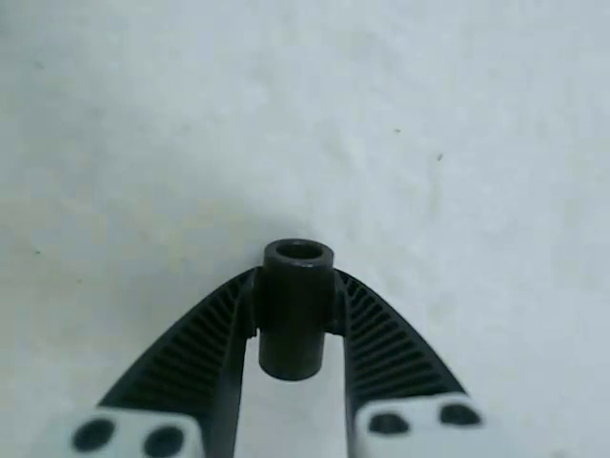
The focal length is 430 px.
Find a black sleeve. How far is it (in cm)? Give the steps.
Pixel: (295, 320)
Opposite edges: (295, 239), (295, 380)
Size in pixels = 380 - 239 = 141 px
Real size ≈ 4.1 cm
Distance = focal length × real size / size in pixels = 430 × 4.1 / 141 = 12.5 cm
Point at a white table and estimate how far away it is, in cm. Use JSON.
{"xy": [457, 114], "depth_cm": 12.0}
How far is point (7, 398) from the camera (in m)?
0.150
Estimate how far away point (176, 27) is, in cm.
11.4
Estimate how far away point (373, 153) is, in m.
0.123
